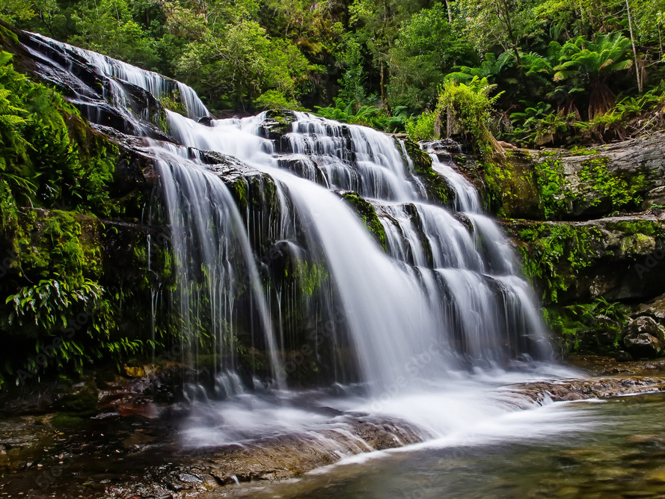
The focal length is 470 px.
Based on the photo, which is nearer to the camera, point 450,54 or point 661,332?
point 661,332

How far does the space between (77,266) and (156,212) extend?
1.44 meters

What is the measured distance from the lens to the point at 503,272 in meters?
9.65

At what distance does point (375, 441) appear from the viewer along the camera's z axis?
14.8ft

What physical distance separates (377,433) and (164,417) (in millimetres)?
2265

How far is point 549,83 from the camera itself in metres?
18.0

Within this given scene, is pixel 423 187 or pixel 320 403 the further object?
pixel 423 187

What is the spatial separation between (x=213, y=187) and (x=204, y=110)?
960cm

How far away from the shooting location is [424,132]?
15673mm

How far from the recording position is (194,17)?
2155 centimetres

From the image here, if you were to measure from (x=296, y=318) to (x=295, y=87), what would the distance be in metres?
18.9

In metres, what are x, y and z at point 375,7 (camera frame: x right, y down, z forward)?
(2.40, -13.54, 26.26)

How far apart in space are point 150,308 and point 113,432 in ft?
5.67

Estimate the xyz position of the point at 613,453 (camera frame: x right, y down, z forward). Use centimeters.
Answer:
(222, 162, 366)

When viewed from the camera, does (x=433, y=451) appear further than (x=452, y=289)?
No

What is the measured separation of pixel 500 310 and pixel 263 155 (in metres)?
6.50

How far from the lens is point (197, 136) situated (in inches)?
468

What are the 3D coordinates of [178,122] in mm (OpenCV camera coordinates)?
(-3856, -3188, 11881)

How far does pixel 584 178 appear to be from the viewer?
12.1 metres

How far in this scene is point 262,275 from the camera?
674cm

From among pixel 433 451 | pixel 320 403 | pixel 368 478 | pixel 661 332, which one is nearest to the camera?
pixel 368 478

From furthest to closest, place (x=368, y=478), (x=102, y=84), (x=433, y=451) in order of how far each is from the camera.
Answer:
1. (x=102, y=84)
2. (x=433, y=451)
3. (x=368, y=478)

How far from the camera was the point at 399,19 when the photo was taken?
25.4m
